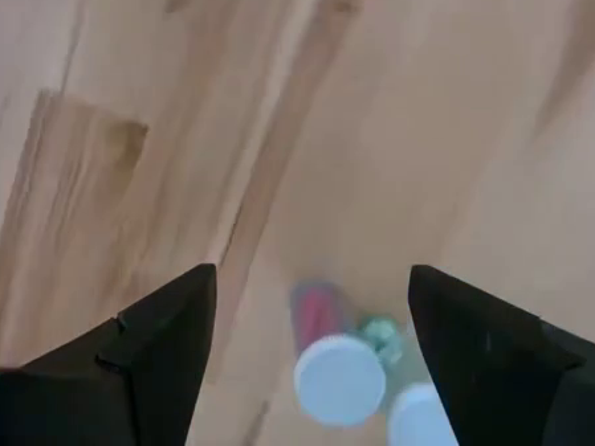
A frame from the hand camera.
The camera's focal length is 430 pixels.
Operator: i need the depth for the white cap at (x=339, y=373)
Robot: Approximately 5.0 in.
Operator: Which way should you move, and how far in each direction, so you point directly at the white cap at (x=339, y=373)?
Robot: Right 0.3 in, down 1.3 in.
